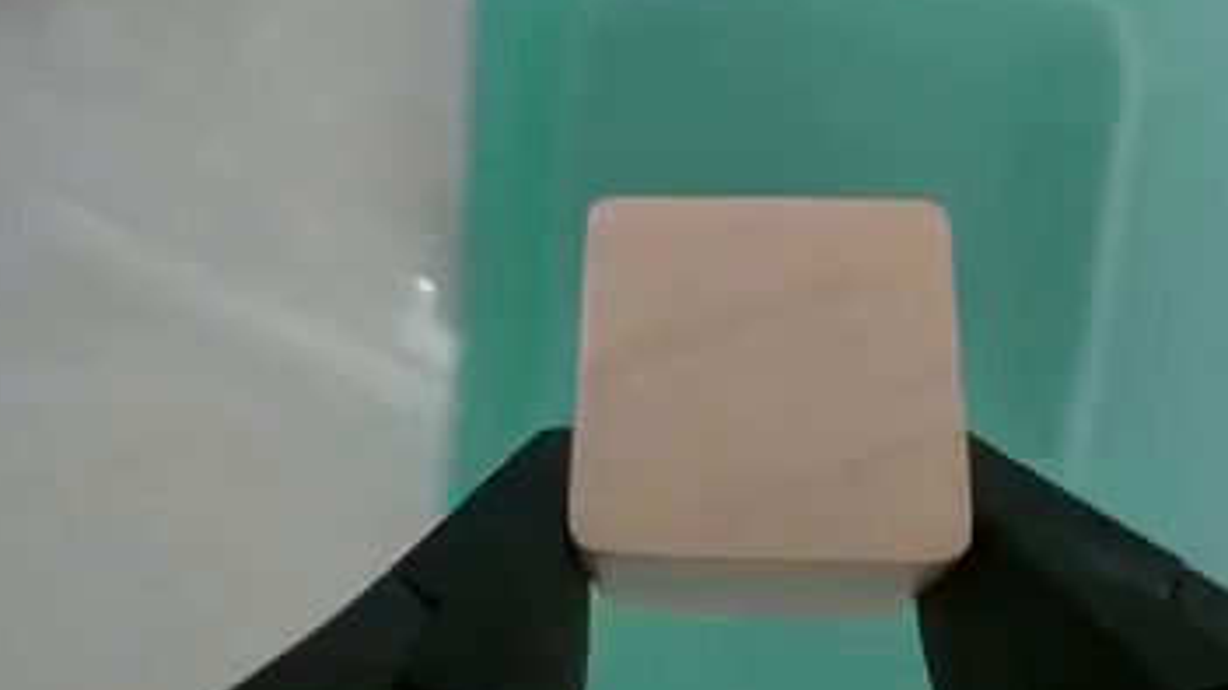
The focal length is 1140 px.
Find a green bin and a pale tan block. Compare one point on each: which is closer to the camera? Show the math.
Green bin: pixel (1198, 201), depth ≈ 22.6 cm
Pale tan block: pixel (771, 390), depth ≈ 9.0 cm
Comparison: 9.0 < 22.6
Closer: pale tan block
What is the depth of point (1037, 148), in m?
0.23
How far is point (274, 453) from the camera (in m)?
0.23
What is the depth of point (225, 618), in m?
0.24
